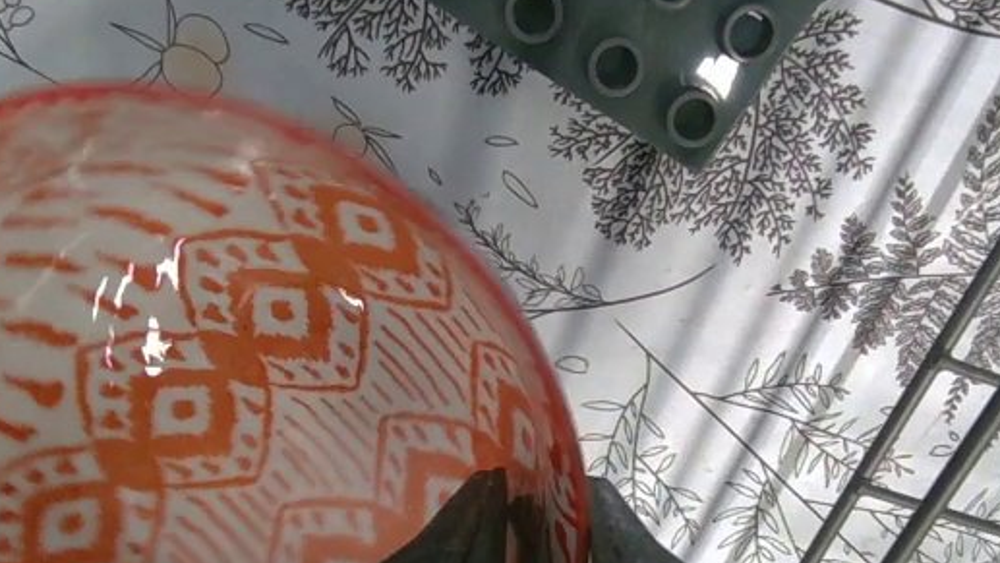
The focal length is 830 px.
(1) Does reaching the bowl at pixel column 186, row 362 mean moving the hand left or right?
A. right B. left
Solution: B
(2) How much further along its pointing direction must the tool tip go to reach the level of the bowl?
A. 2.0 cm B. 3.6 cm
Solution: A
